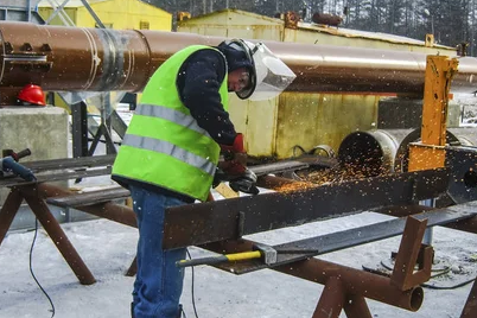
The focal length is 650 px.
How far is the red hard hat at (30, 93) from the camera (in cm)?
614.5
